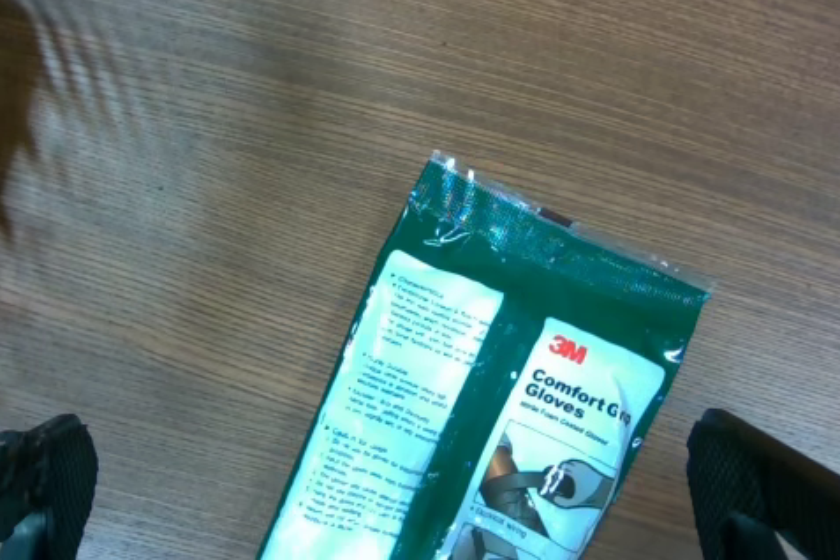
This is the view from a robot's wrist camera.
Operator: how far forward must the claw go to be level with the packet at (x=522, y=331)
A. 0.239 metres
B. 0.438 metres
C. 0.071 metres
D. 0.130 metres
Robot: D. 0.130 metres
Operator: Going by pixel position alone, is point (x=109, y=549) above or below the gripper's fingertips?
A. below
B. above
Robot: A. below
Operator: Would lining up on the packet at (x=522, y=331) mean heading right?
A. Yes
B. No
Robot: A. Yes
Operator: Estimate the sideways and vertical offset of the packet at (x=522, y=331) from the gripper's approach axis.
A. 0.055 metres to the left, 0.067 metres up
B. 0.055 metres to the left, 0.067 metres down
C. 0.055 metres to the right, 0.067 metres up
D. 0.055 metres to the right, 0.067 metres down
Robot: D. 0.055 metres to the right, 0.067 metres down
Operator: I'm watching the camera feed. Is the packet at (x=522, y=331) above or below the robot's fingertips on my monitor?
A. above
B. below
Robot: A. above
